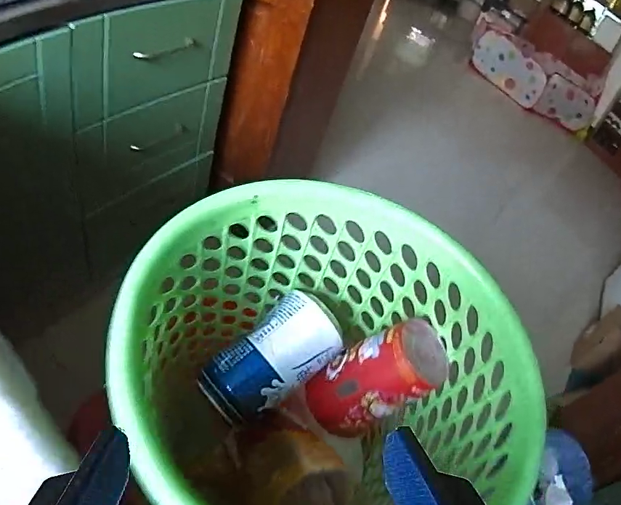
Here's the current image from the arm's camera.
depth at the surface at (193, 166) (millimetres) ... 1057
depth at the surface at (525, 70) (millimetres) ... 3063
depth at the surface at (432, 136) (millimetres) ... 2203
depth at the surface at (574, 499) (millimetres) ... 813
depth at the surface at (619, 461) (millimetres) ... 848
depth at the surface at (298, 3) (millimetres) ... 816
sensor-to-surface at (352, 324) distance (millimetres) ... 402
